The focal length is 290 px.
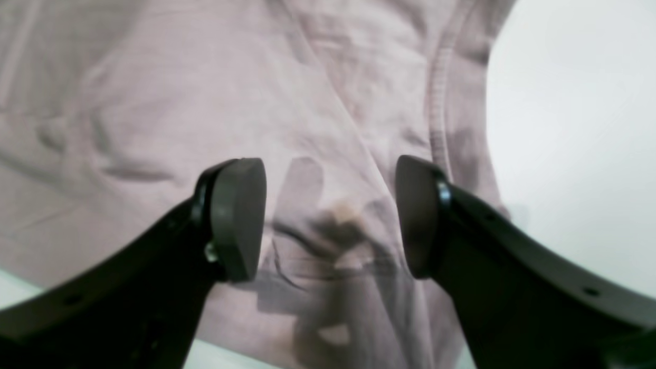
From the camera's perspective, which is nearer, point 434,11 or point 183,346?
point 183,346

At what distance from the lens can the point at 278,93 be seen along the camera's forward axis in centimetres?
17.4

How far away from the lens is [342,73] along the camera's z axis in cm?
17.3

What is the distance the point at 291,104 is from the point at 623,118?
0.18 metres

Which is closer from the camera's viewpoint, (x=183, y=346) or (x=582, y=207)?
(x=183, y=346)

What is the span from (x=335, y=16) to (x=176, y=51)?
10.2 cm

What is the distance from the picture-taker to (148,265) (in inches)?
2.46

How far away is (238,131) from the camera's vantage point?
174 millimetres

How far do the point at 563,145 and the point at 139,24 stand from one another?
0.26m

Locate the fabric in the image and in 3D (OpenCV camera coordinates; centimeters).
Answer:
(146, 101), at (-11.1, -5.1, 17.7)

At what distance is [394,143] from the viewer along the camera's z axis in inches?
6.40

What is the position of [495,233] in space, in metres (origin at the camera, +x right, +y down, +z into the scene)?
(0.039, 0.011, 0.068)

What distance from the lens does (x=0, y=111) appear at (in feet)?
0.61

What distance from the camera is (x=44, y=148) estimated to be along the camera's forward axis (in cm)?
17.9

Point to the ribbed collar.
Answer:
[439,111]

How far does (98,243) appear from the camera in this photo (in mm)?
170

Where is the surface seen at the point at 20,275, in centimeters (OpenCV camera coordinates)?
(-18.5, 5.5, 17.1)

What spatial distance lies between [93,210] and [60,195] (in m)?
0.02
